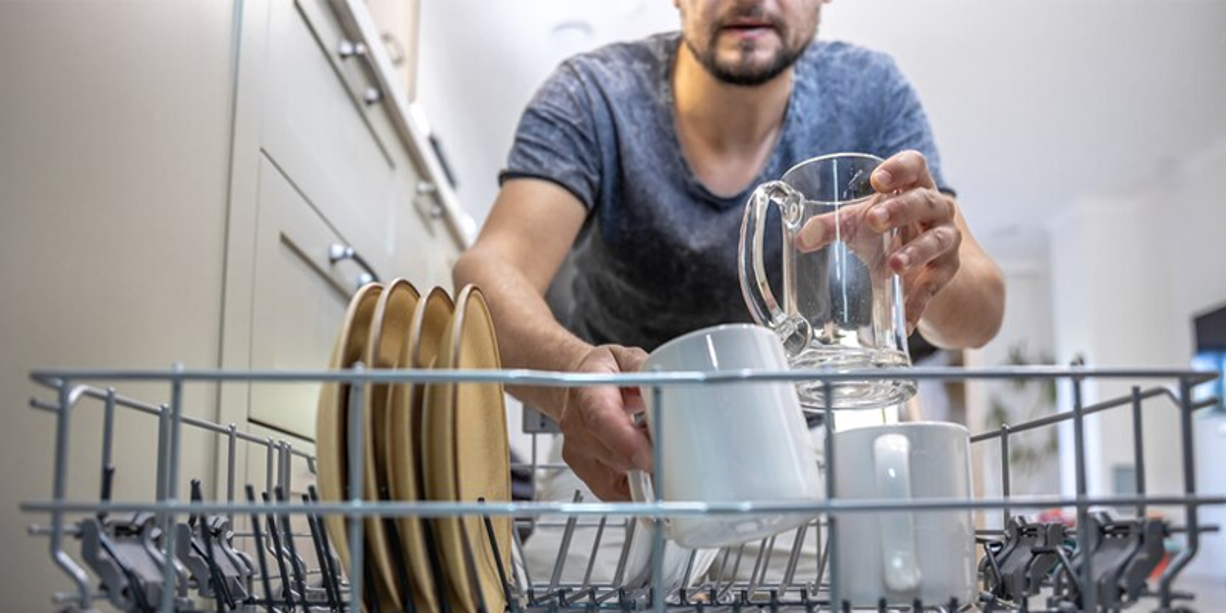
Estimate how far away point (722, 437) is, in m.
0.417
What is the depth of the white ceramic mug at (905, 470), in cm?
47.6
